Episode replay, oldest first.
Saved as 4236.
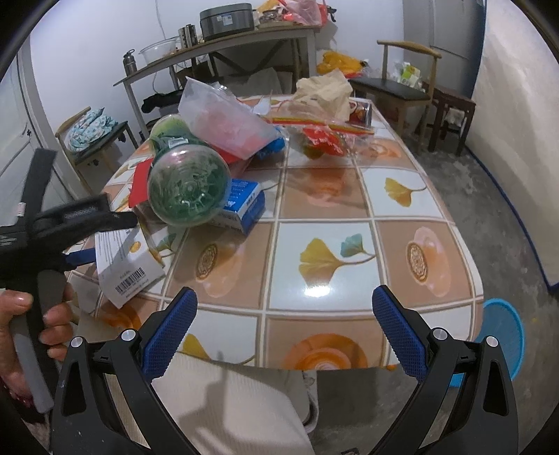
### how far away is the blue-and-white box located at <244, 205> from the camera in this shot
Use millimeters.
about 194 mm

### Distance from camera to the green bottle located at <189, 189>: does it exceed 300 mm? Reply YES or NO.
NO

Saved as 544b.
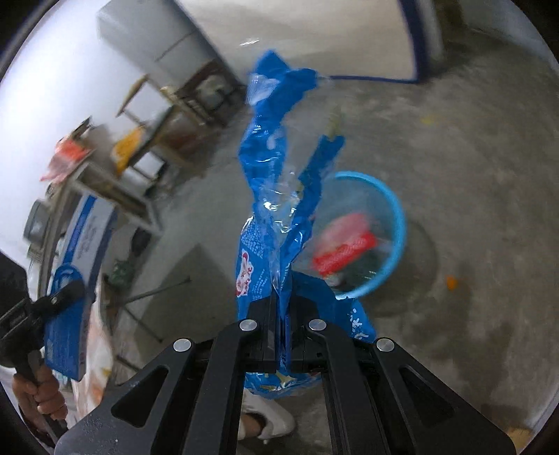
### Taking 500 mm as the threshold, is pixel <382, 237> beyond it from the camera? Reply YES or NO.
NO

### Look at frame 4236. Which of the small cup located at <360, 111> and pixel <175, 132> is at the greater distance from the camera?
the small cup located at <360, 111>

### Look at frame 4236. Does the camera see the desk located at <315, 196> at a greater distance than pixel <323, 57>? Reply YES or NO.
NO

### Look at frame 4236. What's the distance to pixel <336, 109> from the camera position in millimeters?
about 238 mm

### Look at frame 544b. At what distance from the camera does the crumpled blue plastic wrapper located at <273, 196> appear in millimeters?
about 82 mm

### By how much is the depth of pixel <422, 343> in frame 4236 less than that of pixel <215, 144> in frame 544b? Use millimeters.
1165 mm

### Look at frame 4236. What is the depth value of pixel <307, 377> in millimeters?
about 415 mm

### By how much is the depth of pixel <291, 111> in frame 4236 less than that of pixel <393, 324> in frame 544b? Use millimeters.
183 mm

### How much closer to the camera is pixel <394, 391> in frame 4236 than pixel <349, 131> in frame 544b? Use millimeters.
270 mm

